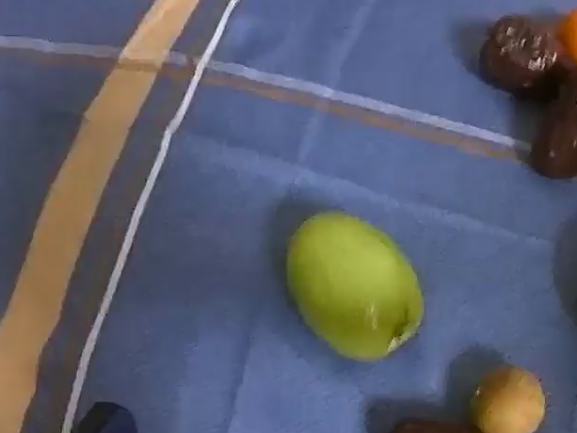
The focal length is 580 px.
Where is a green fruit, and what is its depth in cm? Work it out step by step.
Location: (351, 282)
Edge pixels: (302, 224), (400, 344)
Apparent size = sqrt((400 - 302)^2 + (344 - 224)^2) = 155 px
Physical size: about 5.1 cm
Depth = focal length * physical size / apparent size = 580 * 5.1 / 155 = 19.1 cm
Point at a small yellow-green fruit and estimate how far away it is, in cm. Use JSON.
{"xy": [507, 406], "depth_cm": 17.6}
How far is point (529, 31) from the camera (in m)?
0.236
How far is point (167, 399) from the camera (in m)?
0.192
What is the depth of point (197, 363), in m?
0.198
